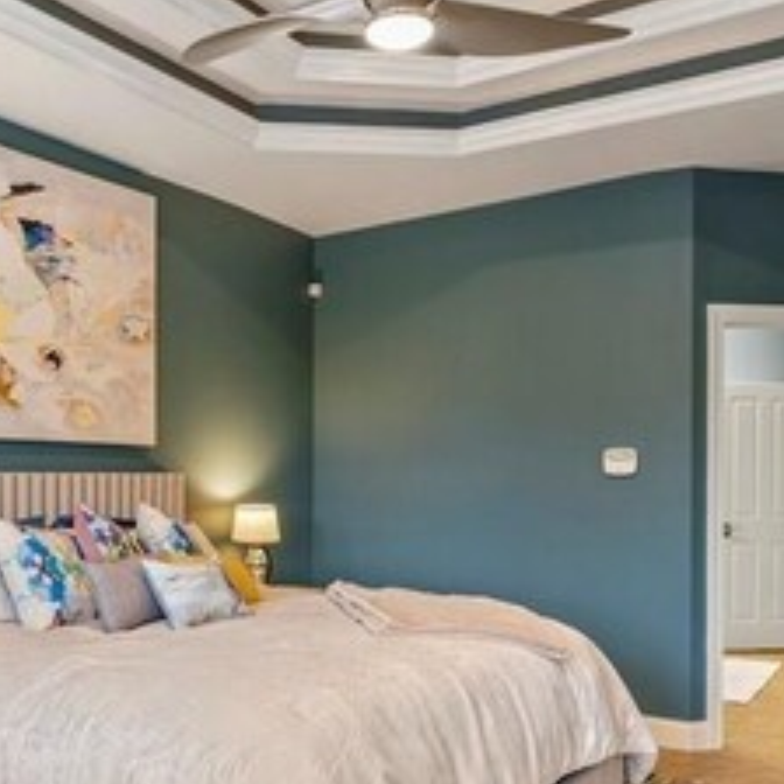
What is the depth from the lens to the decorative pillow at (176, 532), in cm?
399.2
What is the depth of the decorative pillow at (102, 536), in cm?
371.5
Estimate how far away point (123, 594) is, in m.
3.375
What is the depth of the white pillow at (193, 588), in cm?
344.1
